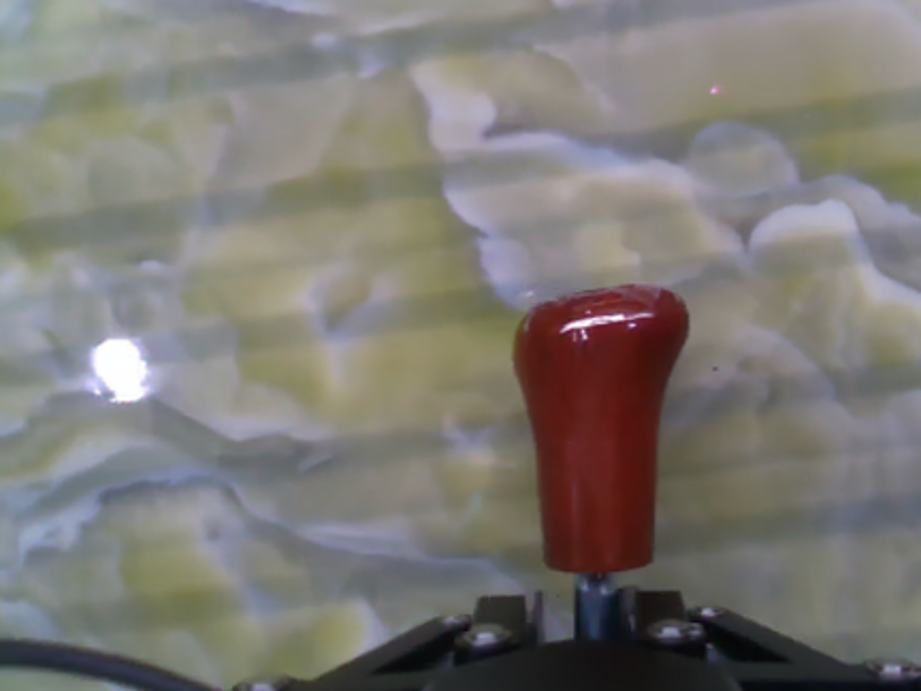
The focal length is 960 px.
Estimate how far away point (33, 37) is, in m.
0.295
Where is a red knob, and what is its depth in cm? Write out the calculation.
Position in the image: (602, 338)
Opposite edges: (601, 291), (601, 572)
Span in the image = 572 - 291 = 281 px
Actual span ≈ 6.7 cm
Distance = focal length · actual span / span in the image = 960 · 6.7 / 281 = 22.9 cm
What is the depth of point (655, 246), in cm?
29.0
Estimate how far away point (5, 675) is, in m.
0.301
